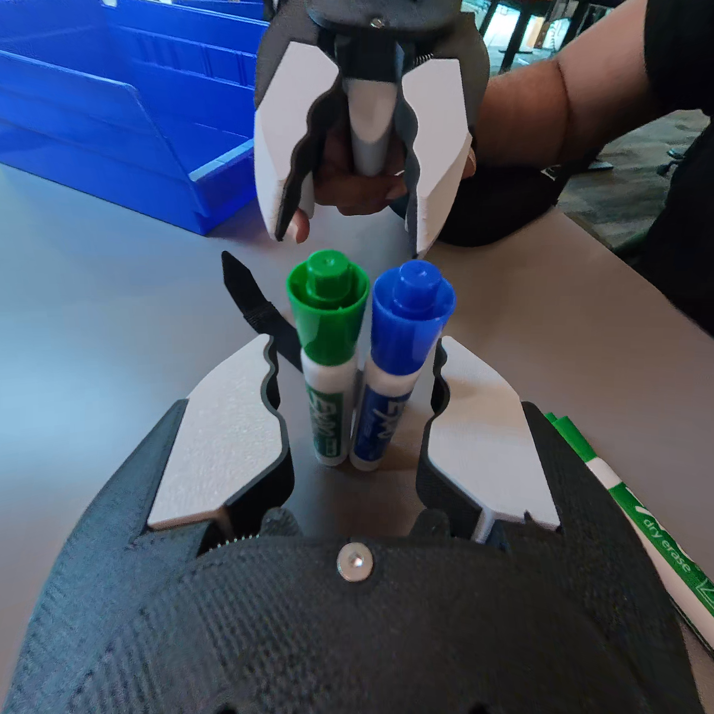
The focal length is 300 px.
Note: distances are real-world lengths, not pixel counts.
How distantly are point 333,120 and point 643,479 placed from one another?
0.805 feet

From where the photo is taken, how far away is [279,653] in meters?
0.041

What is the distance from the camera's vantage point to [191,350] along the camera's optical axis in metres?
0.192

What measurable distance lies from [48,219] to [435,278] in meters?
0.358

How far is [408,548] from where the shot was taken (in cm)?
5.2

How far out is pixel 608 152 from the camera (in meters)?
2.457

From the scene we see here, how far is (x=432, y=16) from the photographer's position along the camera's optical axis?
13.4 cm

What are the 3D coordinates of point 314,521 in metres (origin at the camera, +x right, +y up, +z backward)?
(-0.020, -0.078, -0.141)

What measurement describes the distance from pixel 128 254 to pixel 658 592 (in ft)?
1.063

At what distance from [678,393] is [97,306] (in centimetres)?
39.5

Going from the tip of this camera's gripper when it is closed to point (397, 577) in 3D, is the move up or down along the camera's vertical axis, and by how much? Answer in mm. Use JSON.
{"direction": "down", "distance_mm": 44}

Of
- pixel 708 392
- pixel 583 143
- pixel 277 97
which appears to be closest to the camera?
pixel 277 97

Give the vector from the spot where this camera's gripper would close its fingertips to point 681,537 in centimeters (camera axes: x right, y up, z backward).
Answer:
(16.0, -9.8, -0.3)

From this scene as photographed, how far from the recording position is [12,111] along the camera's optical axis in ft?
0.757

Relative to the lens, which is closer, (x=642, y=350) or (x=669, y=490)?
(x=669, y=490)

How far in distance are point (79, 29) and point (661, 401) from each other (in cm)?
64.4

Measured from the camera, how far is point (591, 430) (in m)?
0.178

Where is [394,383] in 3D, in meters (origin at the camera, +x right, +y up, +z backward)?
(0.011, -0.007, -0.084)

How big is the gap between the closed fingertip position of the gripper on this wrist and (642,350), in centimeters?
21.9

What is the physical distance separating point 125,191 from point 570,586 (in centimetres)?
35.6

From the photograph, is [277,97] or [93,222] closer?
[277,97]

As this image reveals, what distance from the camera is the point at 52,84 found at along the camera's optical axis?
19.1cm

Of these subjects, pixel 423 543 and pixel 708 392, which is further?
pixel 708 392

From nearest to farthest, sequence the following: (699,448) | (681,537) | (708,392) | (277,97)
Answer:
(277,97) < (681,537) < (699,448) < (708,392)

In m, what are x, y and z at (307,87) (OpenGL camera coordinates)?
(-0.021, 0.116, -0.129)

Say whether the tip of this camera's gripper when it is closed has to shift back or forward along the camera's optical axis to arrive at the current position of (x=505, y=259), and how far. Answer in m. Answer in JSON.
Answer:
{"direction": "forward", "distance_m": 0.125}

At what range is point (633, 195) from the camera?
2013 mm
